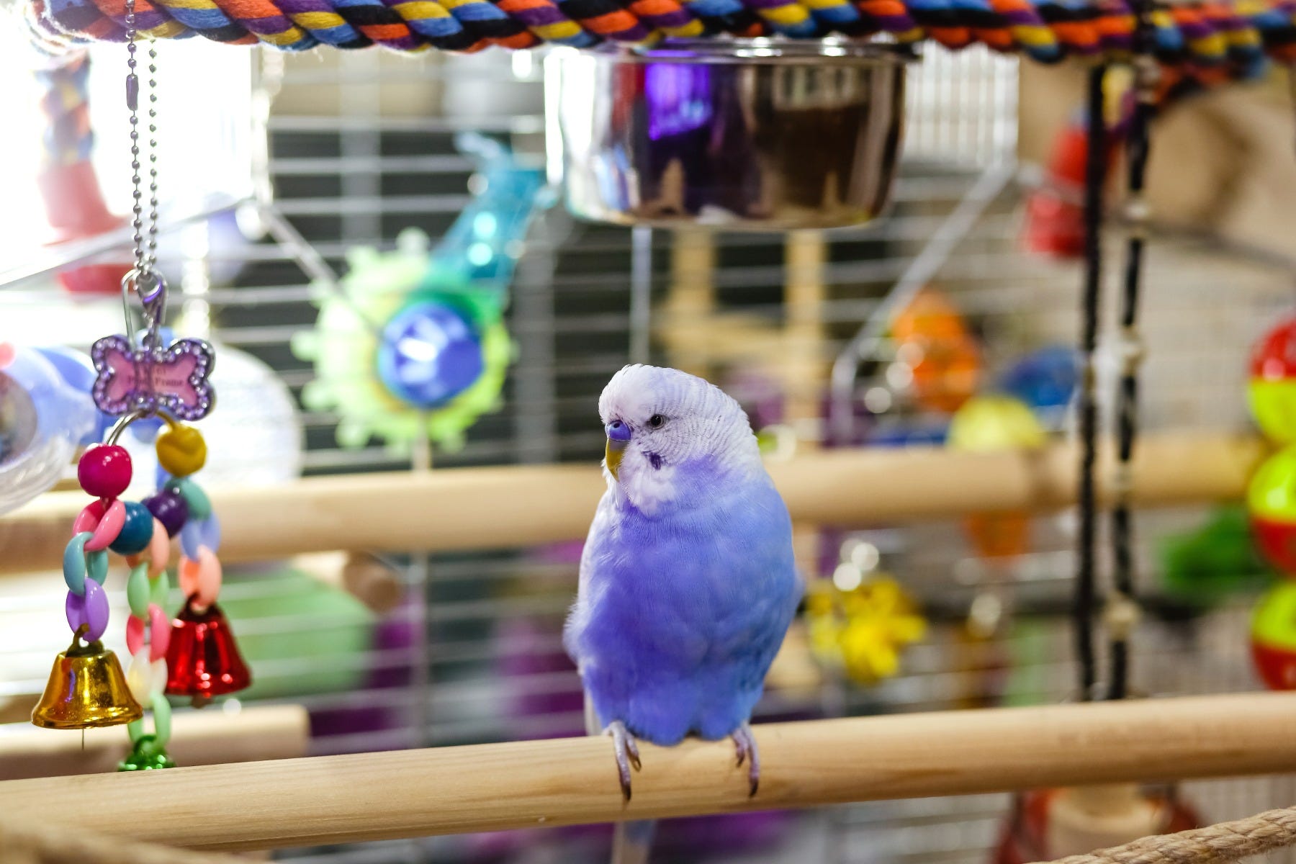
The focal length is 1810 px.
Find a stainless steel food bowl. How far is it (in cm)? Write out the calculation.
Pixel: (727, 132)
Endpoints: (549, 135), (898, 129)
Size in pixels = √((898 − 549)² + (135 − 129)²) = 349 px
Real size ≈ 10.3 cm
Depth = focal length × real size / size in pixels = 1810 × 10.3 / 349 = 53.4 cm
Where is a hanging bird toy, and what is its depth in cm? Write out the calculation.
Pixel: (145, 523)
Endpoints: (129, 0), (140, 767)
Size in pixels = √((140 − 129)² + (767 − 0)²) = 767 px
Real size ≈ 20.1 cm
Depth = focal length × real size / size in pixels = 1810 × 20.1 / 767 = 47.4 cm
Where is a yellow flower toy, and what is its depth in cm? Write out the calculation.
Pixel: (862, 626)
Endpoints: (806, 617), (921, 636)
Size in pixels = √((921 − 806)² + (636 − 617)²) = 117 px
Real size ≈ 5.3 cm
Depth = focal length × real size / size in pixels = 1810 × 5.3 / 117 = 82.0 cm
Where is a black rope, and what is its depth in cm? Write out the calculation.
Pixel: (1088, 387)
Endpoints: (1082, 698), (1098, 66)
Size in pixels = √((1098 − 1082)² + (698 − 66)²) = 632 px
Real size ≈ 22.1 cm
Depth = focal length × real size / size in pixels = 1810 × 22.1 / 632 = 63.3 cm
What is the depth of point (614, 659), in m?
0.49
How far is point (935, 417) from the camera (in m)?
0.92
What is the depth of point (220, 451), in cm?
68.8
